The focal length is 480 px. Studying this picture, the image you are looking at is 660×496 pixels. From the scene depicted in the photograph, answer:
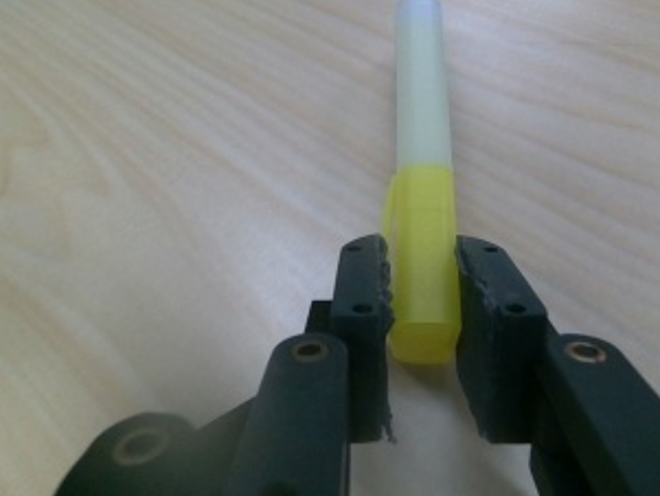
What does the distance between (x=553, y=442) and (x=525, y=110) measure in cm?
11.4

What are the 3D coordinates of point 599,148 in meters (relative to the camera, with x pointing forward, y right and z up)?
(0.135, 0.081, 0.030)

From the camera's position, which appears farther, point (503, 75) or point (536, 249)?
point (503, 75)

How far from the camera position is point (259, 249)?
0.450 feet

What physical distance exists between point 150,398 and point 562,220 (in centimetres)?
11.5

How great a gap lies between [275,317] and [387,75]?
3.80 inches

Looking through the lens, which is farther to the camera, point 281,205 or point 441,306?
point 281,205

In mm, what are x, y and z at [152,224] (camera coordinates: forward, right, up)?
(149, -53, 7)

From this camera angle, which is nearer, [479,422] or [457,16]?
[479,422]

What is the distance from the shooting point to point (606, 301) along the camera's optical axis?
4.35 inches

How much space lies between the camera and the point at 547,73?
156mm

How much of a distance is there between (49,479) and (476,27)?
0.626 ft

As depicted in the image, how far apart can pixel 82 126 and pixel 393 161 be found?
11.6cm

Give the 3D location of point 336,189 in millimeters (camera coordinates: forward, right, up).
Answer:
(144, 2, 17)

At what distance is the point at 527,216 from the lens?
0.418ft

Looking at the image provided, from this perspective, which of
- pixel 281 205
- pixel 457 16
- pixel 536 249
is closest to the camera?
pixel 536 249

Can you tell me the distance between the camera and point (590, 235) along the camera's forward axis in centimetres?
12.1

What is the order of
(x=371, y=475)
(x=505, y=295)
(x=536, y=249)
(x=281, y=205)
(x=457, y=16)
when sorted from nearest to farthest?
(x=505, y=295) < (x=371, y=475) < (x=536, y=249) < (x=281, y=205) < (x=457, y=16)

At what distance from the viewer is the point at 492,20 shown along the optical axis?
0.578ft

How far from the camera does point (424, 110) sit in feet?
0.37

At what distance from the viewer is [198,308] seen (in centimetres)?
13.0

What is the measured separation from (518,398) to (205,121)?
140 millimetres

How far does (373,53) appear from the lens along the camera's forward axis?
0.579 ft
